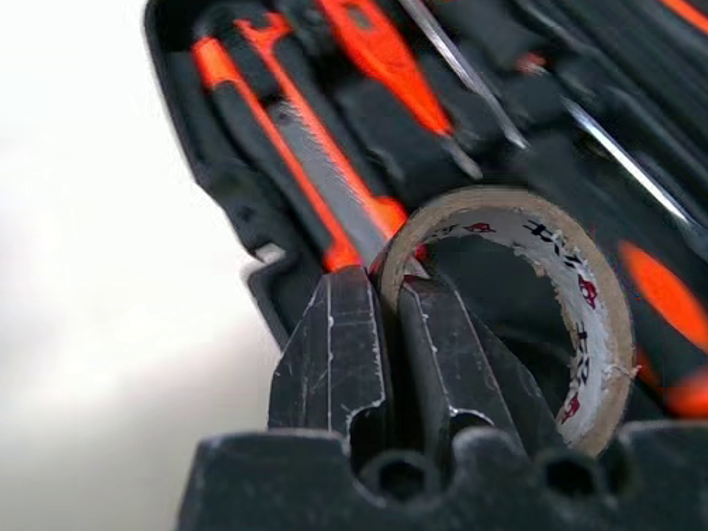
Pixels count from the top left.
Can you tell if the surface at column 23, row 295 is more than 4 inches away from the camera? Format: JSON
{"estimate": true}
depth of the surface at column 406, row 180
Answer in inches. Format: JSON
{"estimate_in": 7.2}
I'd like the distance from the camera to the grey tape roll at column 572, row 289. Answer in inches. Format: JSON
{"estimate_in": 5.1}
